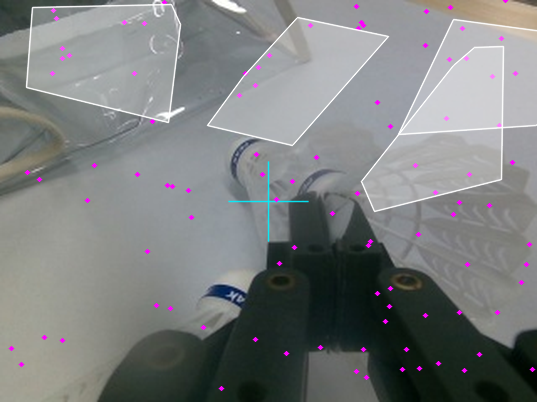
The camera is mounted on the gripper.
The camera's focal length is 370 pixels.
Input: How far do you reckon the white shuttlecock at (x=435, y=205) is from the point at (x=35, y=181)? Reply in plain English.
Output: Around 8.8 in, point to point.
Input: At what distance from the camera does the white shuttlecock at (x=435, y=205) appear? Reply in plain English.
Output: The white shuttlecock at (x=435, y=205) sits about 5.4 in away.
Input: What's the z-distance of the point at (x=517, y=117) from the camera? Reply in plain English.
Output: That's 7.9 in.
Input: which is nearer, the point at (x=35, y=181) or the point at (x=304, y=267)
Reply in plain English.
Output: The point at (x=304, y=267) is nearer the lens.
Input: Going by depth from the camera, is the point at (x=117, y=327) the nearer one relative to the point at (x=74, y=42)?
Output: Yes.
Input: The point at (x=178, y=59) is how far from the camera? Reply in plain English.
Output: About 12.0 in from the camera.
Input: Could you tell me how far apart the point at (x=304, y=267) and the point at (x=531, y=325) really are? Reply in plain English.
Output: They're about 4.0 in apart.
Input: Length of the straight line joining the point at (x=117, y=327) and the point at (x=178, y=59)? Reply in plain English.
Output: Roughly 8.9 in.
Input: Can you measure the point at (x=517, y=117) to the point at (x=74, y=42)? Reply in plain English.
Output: Looks like 14.8 in.
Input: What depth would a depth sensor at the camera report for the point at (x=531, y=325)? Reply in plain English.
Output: Estimated at 4.9 in.
